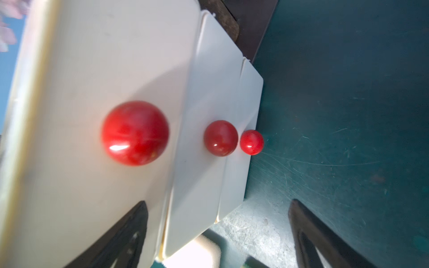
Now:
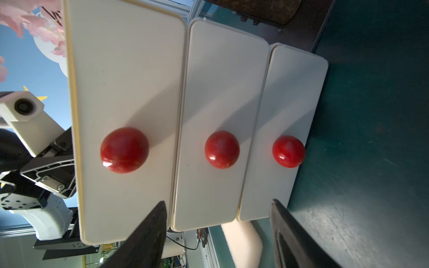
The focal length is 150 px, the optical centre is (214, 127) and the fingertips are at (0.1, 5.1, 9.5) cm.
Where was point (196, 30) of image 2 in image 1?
[207, 23]
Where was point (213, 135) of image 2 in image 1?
[213, 124]
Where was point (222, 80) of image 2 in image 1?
[218, 74]
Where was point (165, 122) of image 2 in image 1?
[173, 104]
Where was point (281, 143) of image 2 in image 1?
[247, 135]
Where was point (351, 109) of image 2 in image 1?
[280, 110]
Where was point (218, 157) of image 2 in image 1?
[222, 143]
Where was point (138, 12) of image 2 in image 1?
out of view
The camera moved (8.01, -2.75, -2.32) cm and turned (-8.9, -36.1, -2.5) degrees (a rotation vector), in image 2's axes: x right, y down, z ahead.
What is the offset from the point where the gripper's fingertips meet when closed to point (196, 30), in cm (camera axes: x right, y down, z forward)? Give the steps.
Same point in image 1: (207, 23)
Lens distortion: small
With the camera's turn undone = (207, 23) rotated by (8.9, 36.1, 2.5) degrees = (329, -45)
Disparity in x = 329 - 196 = 133 px
Pixels from centre = 329 - 214 = 115 px
Depth = (focal length * move right - pixels from centre * move ahead) / disparity = (150 * 8.01 - 115 * (-2.32)) / 133 = (1201.5 - (-266.8)) / 133 = 1468.3 / 133 = 11.0 cm
Right of the camera ≈ -1.4 cm
Down from the camera ≈ -6.6 cm
Offset = (right, down, depth) - fingertips = (-1.4, -6.6, 11.0) - (0.1, 5.1, 9.5) = (-1.5, -11.7, 1.5) cm
Between the fingers? no
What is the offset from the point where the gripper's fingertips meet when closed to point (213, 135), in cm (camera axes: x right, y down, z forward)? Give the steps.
Same point in image 1: (213, 124)
Lens distortion: small
With the camera's turn undone = (213, 124) rotated by (8.9, 36.1, 2.5) degrees = (324, 98)
Disparity in x = 324 - 213 = 111 px
Pixels from centre = 324 - 214 = 110 px
Depth = (focal length * move right - pixels from centre * move ahead) / disparity = (150 * 8.01 - 110 * (-2.32)) / 111 = (1201.5 - (-255.2)) / 111 = 1456.7 / 111 = 13.1 cm
Right of the camera = (x - centre x) * depth / focal length = (213 - 214) * 13.1 / 150 = -0.1 cm
Down from the camera = (y - centre y) * depth / focal length = (135 - 127) * 13.1 / 150 = 0.7 cm
Offset = (right, down, depth) - fingertips = (-0.1, 0.7, 13.1) - (0.1, 5.1, 9.5) = (-0.2, -4.4, 3.6) cm
Between the fingers? no
